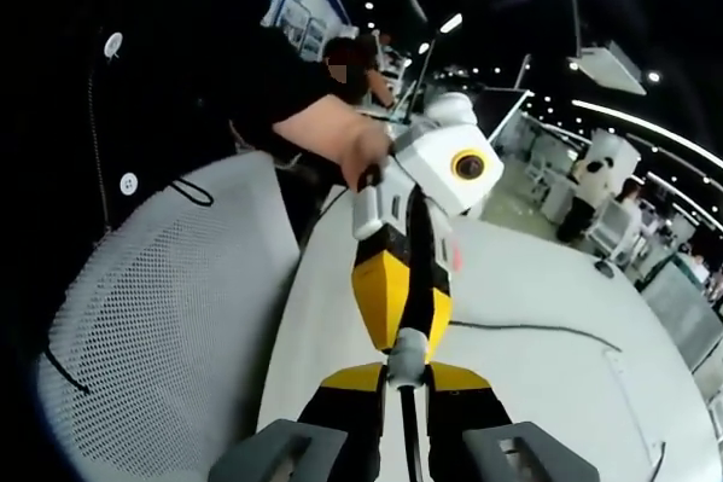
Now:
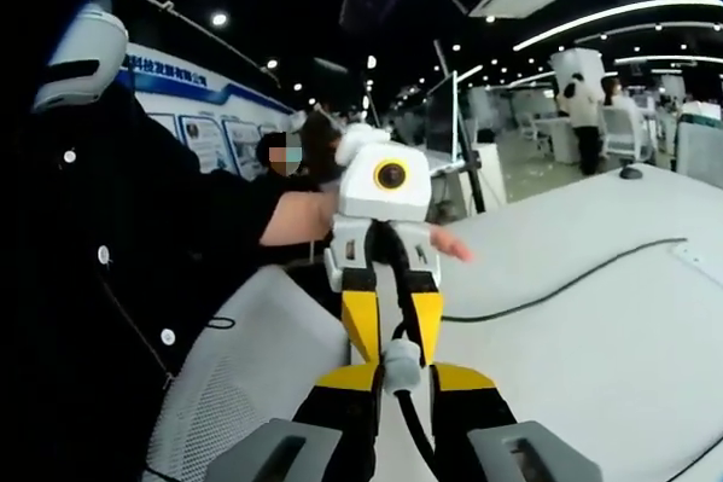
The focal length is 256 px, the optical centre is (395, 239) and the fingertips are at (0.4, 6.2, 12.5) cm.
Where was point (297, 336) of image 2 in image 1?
[251, 238]
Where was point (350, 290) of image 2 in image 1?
[390, 254]
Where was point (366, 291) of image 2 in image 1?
[401, 263]
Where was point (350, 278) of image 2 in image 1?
[392, 239]
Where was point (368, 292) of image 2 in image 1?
[403, 266]
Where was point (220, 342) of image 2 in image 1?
[176, 209]
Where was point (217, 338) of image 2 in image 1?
[175, 204]
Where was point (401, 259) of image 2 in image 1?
[430, 245]
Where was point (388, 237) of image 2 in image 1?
[422, 213]
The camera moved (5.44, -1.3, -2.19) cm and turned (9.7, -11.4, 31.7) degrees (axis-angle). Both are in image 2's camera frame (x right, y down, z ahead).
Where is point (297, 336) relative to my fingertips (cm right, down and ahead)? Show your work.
In image 1: (251, 238)
Lens distortion: large, but it has little effect on this depth
With the camera's turn undone = (251, 238) rotated by (-9.7, 11.4, -31.7) degrees = (337, 338)
Shift in x = 337 - 297 = 40 px
Pixels from centre = 337 - 395 = -58 px
Depth = (focal length * move right - pixels from centre * move ahead) / shift = (256 * 5.44 - (-58) * (-2.19)) / 40 = (1392.64 - 127.02) / 40 = 1265.62 / 40 = 31.6 cm
Right of the camera: about -13.5 cm
Down from the camera: about 13.3 cm
Offset = (right, down, depth) - fingertips = (-13.5, 13.3, 31.6) - (0.4, 6.2, 12.5) = (-13.9, 7.1, 19.1) cm
Between the fingers? no
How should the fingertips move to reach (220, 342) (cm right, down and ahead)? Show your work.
In image 1: (176, 209)
Lens distortion: large, but it has little effect on this depth
With the camera's turn undone = (176, 209) rotated by (-9.7, 11.4, -31.7) degrees = (271, 346)
Shift in x = 271 - 220 = 51 px
Pixels from centre = 271 - 395 = -124 px
Depth = (focal length * move right - pixels from centre * move ahead) / shift = (256 * 5.44 - (-124) * (-2.19)) / 51 = (1392.64 - 271.56) / 51 = 1121.08 / 51 = 22.0 cm
Right of the camera: about -19.7 cm
Down from the camera: about 11.6 cm
Offset = (right, down, depth) - fingertips = (-19.7, 11.6, 22.0) - (0.4, 6.2, 12.5) = (-20.1, 5.4, 9.5) cm
Between the fingers? no
